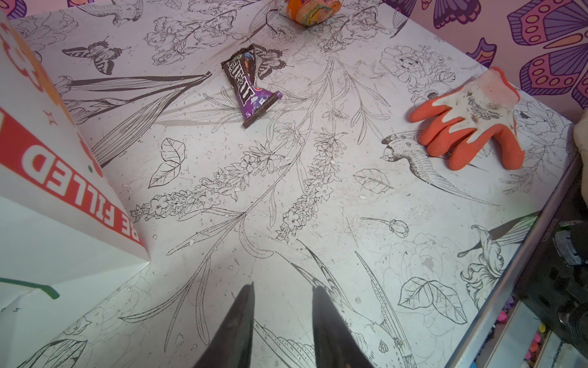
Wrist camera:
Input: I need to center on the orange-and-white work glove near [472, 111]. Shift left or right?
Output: Right.
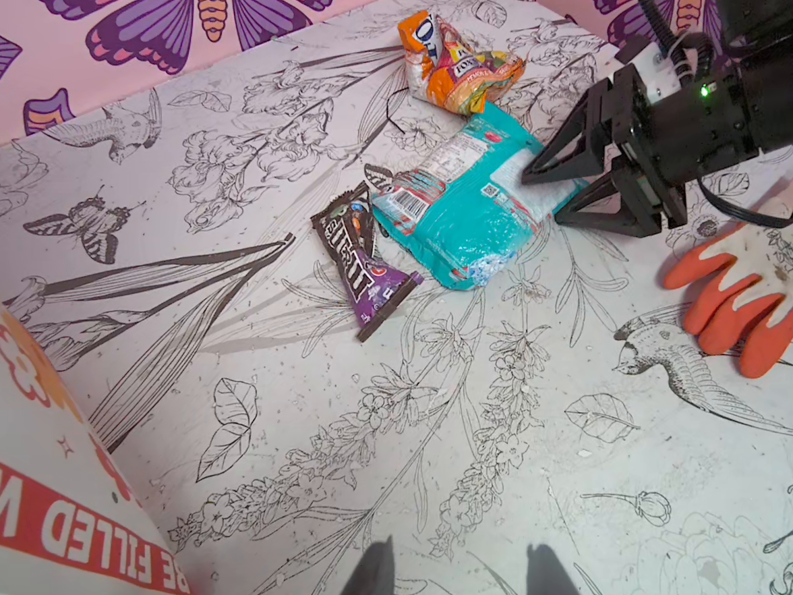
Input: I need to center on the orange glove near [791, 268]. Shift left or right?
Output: Right.
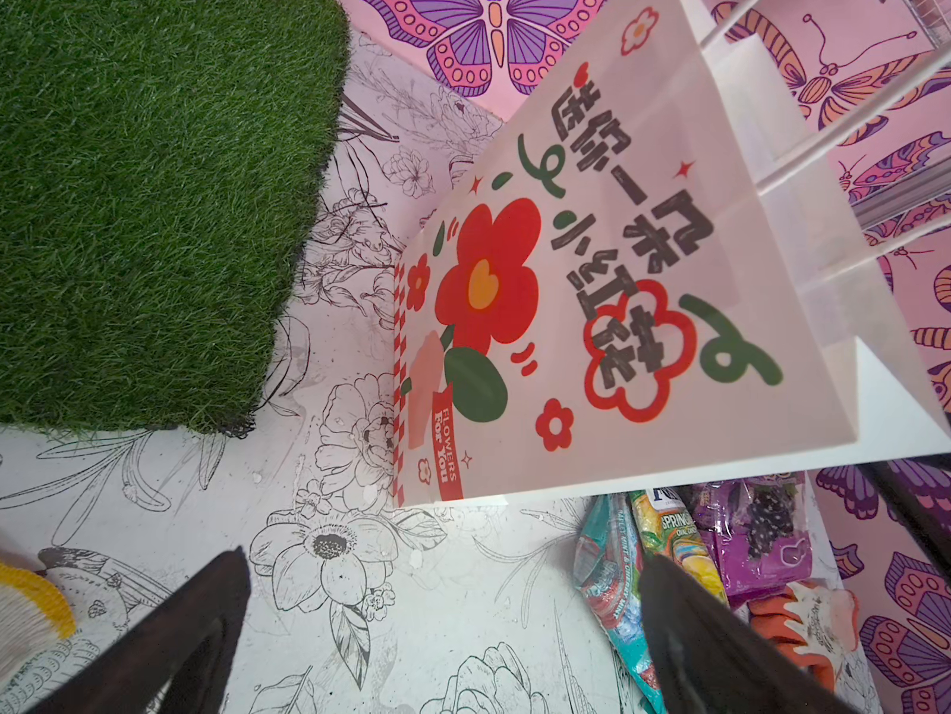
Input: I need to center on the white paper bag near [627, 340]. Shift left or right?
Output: Right.
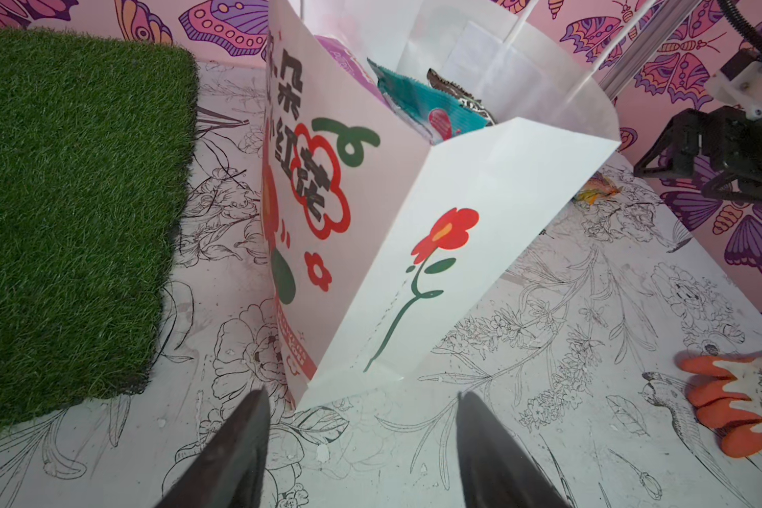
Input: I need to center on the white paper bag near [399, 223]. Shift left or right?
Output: Right.
